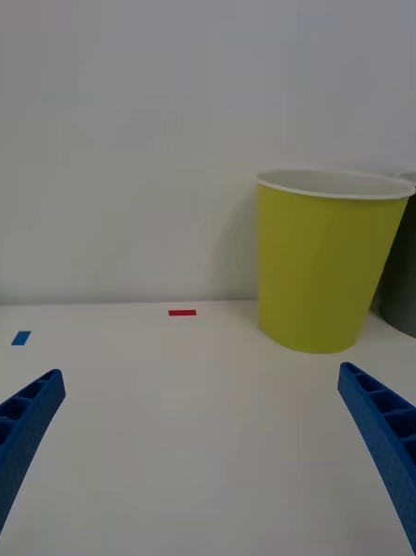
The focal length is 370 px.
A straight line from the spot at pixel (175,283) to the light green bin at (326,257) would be 280 mm long.
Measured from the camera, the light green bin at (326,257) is 449 mm away.
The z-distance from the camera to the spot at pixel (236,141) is 555 mm.
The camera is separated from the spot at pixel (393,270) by 583 mm.
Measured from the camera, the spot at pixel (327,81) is 535 mm away.
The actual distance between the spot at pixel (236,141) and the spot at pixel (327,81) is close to 157 mm.
